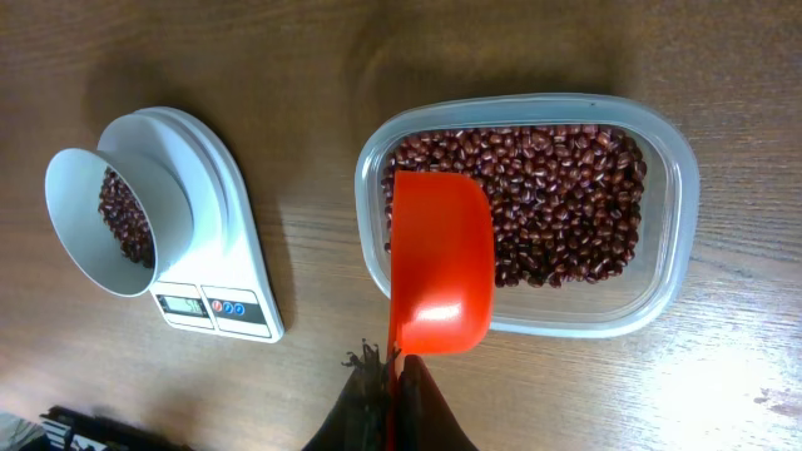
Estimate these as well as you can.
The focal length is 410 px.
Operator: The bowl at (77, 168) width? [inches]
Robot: 4.6
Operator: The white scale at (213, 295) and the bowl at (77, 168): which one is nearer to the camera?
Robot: bowl
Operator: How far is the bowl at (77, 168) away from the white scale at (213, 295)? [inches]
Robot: 6.0
